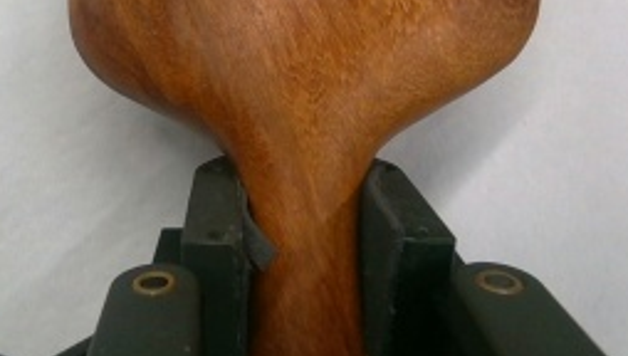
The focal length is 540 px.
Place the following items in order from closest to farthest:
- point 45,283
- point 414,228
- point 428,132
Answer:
point 414,228 → point 45,283 → point 428,132

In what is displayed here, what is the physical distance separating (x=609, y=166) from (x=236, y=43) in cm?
9.4

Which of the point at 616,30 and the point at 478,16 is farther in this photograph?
the point at 616,30

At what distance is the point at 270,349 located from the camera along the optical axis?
0.082 meters

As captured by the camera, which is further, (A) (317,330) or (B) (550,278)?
(B) (550,278)

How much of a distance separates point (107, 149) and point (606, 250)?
0.114m

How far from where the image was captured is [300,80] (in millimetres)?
86

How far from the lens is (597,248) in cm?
12.8

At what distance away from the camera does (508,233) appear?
4.93 inches

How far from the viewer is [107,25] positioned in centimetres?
8.3

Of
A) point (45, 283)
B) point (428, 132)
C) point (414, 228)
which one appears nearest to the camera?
point (414, 228)

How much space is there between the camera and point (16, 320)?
104mm

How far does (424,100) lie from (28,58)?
0.094m

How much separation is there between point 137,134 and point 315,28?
5.5 cm

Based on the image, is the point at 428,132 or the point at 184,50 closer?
the point at 184,50

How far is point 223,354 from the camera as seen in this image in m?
0.076

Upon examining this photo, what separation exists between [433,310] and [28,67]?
10.7 cm

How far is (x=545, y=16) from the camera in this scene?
14.3cm

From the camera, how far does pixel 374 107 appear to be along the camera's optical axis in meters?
0.090

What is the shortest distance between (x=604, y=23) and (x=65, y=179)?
0.444 ft

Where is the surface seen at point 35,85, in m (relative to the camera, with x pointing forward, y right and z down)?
(0.122, -0.067, -0.022)

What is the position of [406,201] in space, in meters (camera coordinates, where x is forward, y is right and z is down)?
(0.085, 0.014, 0.004)

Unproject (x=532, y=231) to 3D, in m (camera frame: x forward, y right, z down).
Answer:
(0.126, 0.048, 0.012)
